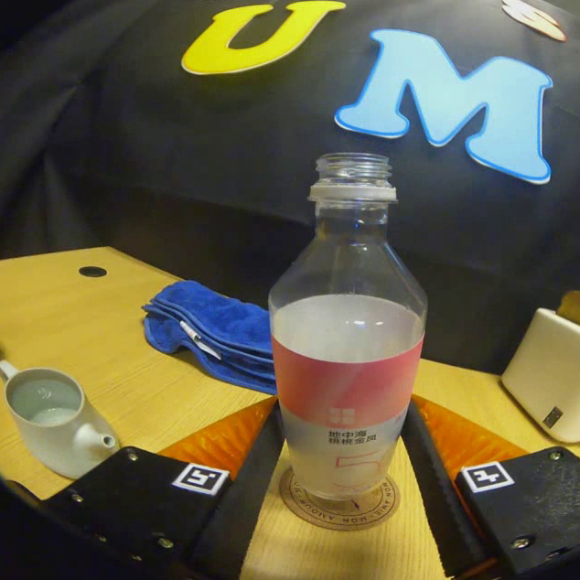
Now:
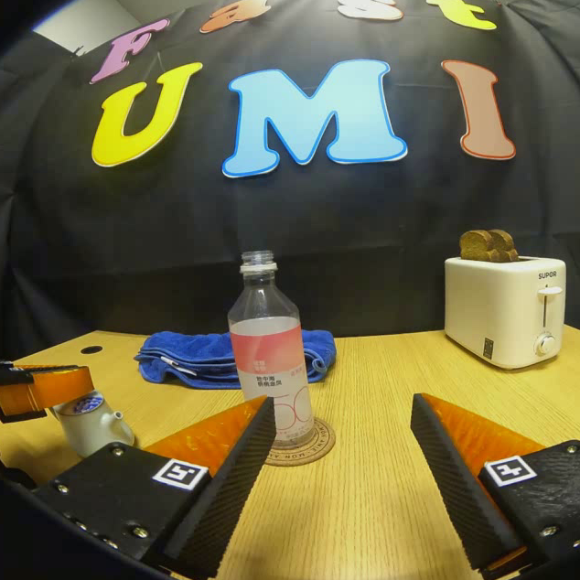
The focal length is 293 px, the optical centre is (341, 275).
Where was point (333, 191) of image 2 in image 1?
[449, 190]
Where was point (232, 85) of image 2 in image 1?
[375, 34]
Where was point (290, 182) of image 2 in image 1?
[408, 160]
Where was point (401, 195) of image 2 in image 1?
[523, 220]
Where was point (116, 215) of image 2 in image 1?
[184, 130]
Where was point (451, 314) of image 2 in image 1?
[519, 365]
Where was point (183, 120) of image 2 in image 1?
[304, 50]
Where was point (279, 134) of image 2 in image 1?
[417, 102]
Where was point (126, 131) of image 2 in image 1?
[233, 44]
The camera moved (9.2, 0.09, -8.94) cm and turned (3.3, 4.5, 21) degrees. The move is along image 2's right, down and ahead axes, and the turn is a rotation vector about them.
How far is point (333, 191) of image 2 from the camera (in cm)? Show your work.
Same point in image 1: (449, 190)
Lens distortion: too large to triangulate
Depth ≈ 48.7 cm
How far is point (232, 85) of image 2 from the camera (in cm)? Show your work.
Same point in image 1: (375, 34)
Lens distortion: too large to triangulate
Depth ≈ 46.3 cm
